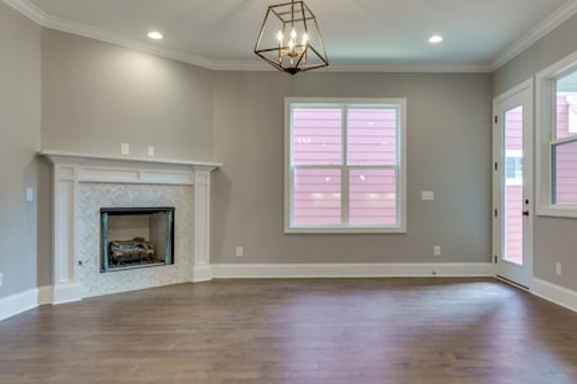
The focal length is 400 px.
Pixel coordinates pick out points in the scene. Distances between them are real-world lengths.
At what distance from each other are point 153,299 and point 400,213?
3.28 m

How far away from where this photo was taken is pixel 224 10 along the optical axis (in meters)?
4.02

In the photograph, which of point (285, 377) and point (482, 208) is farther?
point (482, 208)

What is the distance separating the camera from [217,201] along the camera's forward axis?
5.51 metres

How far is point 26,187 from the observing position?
162 inches

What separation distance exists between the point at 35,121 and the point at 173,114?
4.85ft

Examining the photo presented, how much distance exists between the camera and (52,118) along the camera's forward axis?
174 inches

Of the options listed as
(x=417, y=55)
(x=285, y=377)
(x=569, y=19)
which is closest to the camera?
(x=285, y=377)

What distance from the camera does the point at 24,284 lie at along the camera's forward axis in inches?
160

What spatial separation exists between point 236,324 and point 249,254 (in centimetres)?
208

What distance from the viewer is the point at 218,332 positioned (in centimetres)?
321

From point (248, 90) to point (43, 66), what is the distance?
7.48 feet

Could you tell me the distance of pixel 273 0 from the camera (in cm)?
377

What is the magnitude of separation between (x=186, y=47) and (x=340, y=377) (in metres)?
4.28

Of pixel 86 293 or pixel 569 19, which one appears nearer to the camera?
pixel 569 19

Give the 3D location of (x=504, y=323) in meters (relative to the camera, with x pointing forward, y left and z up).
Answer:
(3.20, -1.85, -1.13)

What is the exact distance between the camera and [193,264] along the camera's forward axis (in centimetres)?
530

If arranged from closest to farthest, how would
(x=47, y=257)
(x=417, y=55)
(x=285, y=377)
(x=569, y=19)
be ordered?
(x=285, y=377) < (x=569, y=19) < (x=47, y=257) < (x=417, y=55)

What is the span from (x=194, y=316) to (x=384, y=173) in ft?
10.3

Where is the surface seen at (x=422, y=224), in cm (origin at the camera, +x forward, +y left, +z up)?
(533, -187, -45)

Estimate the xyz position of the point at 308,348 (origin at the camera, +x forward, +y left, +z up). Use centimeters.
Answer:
(278, -15, -112)

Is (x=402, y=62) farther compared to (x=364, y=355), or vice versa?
(x=402, y=62)

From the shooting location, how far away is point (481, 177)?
5.29m
